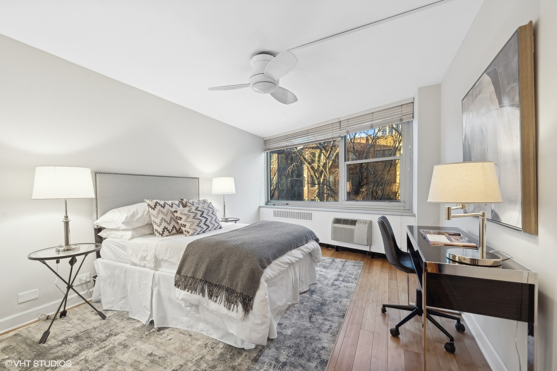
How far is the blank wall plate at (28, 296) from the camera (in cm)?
190.1
